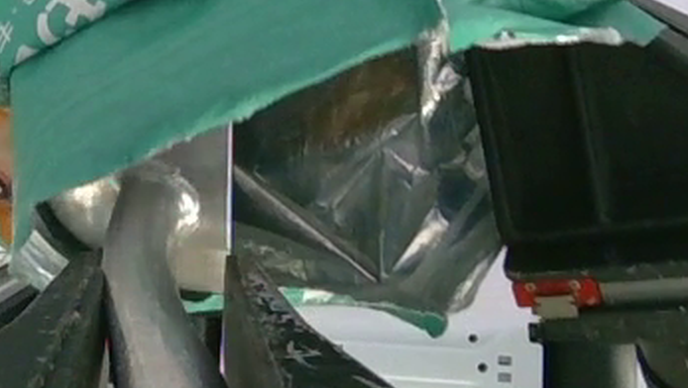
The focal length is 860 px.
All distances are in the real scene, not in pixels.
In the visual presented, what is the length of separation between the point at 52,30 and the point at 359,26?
60 millimetres

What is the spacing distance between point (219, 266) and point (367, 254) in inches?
3.40

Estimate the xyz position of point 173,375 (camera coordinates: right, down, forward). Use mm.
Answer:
(-22, 23, 107)

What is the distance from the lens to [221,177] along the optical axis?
0.151m

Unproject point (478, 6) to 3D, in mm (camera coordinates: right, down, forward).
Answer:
(27, -39, 184)

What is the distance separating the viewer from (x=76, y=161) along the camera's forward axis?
14.2 centimetres

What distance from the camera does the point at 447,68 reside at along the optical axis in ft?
0.763

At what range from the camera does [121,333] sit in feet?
0.377

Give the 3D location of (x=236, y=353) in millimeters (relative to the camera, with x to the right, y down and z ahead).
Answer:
(-15, 22, 120)

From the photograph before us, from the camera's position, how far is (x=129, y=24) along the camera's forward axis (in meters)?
0.153

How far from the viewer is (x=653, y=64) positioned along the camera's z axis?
0.694 ft

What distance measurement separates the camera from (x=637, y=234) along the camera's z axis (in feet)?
0.728

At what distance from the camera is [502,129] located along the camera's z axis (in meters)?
0.224

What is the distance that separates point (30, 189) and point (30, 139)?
12 millimetres

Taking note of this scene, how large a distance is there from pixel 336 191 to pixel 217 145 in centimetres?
7.7

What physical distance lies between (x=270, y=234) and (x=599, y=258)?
0.079 meters

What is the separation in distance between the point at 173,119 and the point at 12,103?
0.039 m

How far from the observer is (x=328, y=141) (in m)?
0.221
